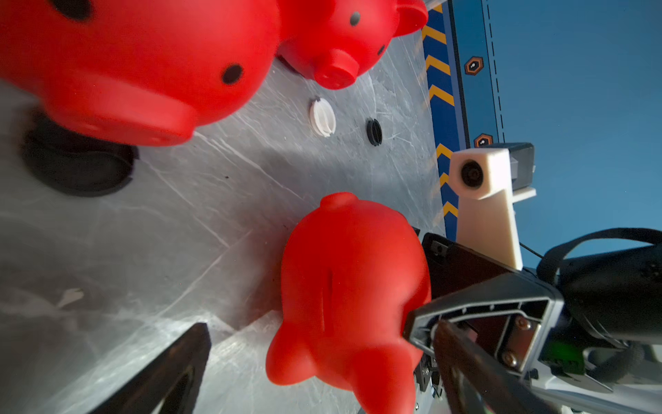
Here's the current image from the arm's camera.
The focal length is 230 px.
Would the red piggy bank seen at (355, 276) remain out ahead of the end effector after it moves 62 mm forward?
Nope
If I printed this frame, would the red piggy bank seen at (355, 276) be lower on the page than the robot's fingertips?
Nope
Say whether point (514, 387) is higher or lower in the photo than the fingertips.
Lower
